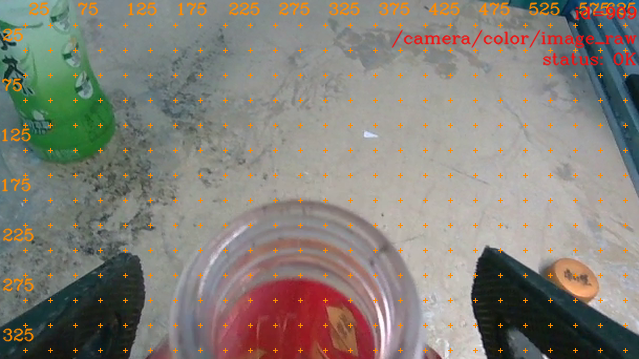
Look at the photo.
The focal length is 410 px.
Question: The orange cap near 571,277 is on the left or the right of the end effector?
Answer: Right.

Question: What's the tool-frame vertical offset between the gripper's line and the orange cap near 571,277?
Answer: 5.5 inches down.

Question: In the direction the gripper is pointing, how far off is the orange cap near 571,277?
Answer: 5.1 inches.

